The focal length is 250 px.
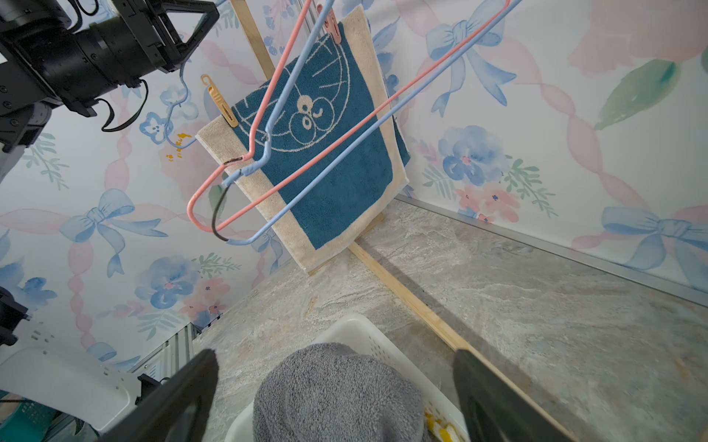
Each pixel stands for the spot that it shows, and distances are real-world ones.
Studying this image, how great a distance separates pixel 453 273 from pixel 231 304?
2.152ft

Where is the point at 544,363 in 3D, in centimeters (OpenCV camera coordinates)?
(29.8, 19.2, 35.8)

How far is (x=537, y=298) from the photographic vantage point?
0.423m

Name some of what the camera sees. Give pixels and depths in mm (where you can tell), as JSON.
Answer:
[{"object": "tan clothespin", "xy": [220, 101]}, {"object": "pink clothespin", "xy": [332, 25], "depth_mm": 387}]

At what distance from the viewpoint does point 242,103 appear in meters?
0.394

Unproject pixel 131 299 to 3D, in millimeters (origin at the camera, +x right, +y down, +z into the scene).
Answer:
(-535, 189, 640)

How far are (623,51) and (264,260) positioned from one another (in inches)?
32.84

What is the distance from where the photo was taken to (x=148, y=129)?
0.549 metres

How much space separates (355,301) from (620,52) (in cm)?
54.3

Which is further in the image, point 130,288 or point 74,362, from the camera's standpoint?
point 130,288

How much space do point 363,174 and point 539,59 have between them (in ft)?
1.023

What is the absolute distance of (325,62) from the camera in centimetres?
40.9

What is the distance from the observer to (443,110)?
1.752ft

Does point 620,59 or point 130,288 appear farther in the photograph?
point 130,288

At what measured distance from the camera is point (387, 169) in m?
0.513

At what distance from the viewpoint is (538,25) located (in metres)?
0.347

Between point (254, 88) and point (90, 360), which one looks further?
point (254, 88)

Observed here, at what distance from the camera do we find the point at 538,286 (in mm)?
436
